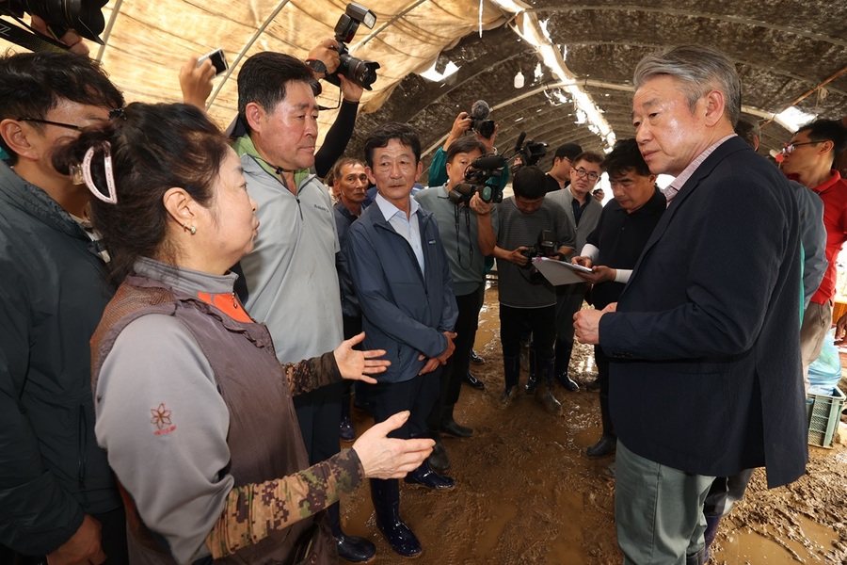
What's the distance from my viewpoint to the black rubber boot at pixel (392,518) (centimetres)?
173.9 centimetres.
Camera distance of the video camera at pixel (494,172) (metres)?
2.161 metres.
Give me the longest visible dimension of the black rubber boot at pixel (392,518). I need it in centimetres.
30.2 centimetres.
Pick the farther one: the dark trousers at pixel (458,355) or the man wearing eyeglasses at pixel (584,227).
The man wearing eyeglasses.
